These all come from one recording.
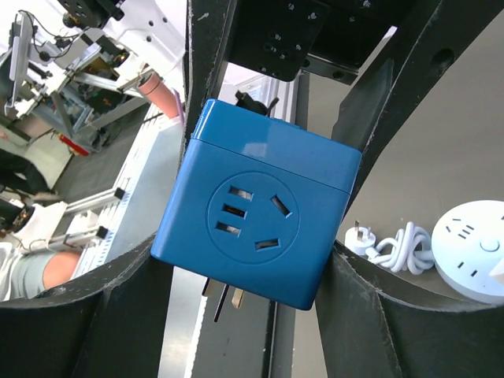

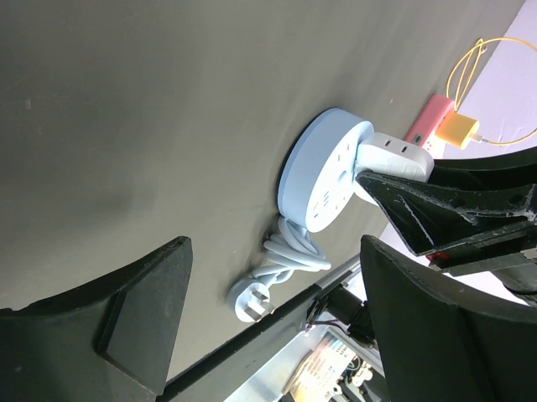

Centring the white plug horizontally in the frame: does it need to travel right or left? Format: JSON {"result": "left"}
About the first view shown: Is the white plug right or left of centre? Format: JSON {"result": "right"}
